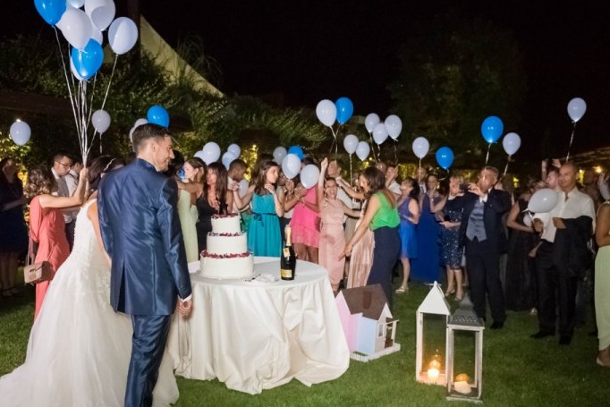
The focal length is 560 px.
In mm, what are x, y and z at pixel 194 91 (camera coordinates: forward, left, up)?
(14808, 2894, 2929)

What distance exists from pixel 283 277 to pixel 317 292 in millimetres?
322

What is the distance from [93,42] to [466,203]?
425cm

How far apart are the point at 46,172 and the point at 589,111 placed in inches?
1149

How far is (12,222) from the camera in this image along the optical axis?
24.7 feet

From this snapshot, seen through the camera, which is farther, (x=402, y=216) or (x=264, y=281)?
(x=402, y=216)

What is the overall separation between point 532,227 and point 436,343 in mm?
2049

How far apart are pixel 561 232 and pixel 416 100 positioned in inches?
993

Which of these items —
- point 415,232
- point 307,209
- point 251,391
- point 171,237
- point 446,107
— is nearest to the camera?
point 171,237

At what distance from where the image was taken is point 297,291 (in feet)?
14.1

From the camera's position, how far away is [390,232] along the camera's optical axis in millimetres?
5835

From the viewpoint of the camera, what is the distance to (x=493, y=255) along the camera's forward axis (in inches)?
241

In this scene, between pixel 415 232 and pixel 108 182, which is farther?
pixel 415 232

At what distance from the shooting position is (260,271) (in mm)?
4747

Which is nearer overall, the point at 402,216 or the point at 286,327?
the point at 286,327

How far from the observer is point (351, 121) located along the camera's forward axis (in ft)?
77.2

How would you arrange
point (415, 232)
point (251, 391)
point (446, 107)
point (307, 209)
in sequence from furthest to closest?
point (446, 107), point (415, 232), point (307, 209), point (251, 391)

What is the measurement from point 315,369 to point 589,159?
18.9 metres

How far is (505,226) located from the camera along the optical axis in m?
7.47

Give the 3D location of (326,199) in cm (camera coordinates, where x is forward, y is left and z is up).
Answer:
(736, -28, 5)

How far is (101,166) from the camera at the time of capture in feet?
14.1

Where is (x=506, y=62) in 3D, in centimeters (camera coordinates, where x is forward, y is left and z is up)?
(2955, -1057, 740)

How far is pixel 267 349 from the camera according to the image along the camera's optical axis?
4.28 m
